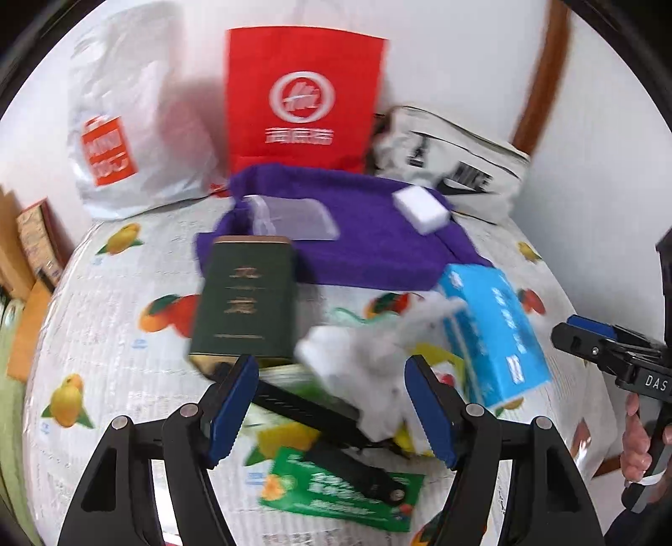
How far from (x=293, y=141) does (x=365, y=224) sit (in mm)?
175

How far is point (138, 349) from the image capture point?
20.1cm

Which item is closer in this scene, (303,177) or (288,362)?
(288,362)

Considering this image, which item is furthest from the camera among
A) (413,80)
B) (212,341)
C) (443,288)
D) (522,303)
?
(413,80)

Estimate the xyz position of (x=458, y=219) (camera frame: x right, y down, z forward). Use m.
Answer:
(0.239, -0.136, 0.434)

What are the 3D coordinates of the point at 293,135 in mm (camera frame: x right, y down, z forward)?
(-59, -240, 343)

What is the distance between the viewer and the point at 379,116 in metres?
0.434

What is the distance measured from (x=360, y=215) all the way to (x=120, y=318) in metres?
0.352

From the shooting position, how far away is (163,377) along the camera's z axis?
0.192 meters

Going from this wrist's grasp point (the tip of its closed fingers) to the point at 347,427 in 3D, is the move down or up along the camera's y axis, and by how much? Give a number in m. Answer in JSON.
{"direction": "down", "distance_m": 0.063}

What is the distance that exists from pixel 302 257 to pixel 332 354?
12.4 centimetres

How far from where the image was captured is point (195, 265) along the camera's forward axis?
0.276 metres

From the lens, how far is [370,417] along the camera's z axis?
16.4 centimetres

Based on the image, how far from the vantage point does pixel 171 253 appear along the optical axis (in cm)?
28.1

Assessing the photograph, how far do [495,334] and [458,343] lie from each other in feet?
0.149

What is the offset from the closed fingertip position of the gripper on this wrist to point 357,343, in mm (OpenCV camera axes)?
(18, 1, 46)

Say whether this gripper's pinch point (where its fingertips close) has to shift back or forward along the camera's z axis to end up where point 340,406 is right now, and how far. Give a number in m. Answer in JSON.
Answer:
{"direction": "forward", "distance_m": 0.037}

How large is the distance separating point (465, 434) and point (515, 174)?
56.1 centimetres

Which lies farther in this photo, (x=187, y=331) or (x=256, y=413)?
(x=187, y=331)

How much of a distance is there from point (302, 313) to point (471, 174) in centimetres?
39.6

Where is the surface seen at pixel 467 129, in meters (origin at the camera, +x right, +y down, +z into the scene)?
(0.252, -0.299, 0.360)

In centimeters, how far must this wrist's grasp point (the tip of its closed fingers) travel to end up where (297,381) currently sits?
5.0

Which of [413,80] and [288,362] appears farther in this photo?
[413,80]

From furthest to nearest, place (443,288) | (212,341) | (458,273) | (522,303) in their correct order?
(522,303), (443,288), (458,273), (212,341)

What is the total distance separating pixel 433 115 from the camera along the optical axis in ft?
1.166

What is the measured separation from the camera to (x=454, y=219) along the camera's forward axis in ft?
1.209

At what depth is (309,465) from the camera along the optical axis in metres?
0.166
